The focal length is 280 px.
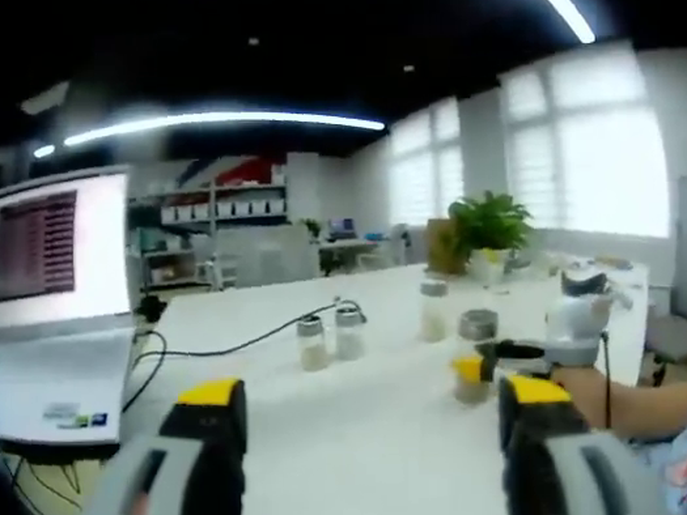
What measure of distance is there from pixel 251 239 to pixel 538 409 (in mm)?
1592

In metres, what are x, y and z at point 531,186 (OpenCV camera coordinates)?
(1.829, -0.721, 2.152)

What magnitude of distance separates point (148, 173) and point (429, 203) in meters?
5.174

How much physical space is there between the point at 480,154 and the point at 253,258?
264.9 centimetres

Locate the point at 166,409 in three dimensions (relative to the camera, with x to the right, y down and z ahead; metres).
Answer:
(-0.272, 0.222, 0.297)

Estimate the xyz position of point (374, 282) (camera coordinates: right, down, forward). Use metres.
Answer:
(0.128, 0.105, 1.113)

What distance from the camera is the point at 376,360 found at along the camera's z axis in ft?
1.533

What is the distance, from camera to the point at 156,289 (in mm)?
4304

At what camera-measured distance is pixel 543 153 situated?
1.961 metres

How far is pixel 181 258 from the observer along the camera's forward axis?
450.3 cm

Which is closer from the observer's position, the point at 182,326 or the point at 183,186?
the point at 182,326

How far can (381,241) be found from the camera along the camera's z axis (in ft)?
12.091

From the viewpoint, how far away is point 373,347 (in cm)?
52.4

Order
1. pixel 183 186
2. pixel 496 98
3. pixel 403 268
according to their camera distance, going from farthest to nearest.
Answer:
pixel 183 186
pixel 496 98
pixel 403 268

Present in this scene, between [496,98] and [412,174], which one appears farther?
[412,174]

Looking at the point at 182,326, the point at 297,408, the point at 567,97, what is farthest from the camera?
the point at 567,97

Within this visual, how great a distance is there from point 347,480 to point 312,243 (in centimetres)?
308.6

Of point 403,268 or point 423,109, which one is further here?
point 423,109

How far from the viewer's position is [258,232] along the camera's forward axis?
1.546 metres

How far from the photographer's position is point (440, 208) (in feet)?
11.343

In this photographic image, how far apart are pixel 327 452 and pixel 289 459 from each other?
0.144 ft

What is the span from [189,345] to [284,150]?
5.265m

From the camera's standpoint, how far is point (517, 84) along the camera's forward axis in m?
2.005
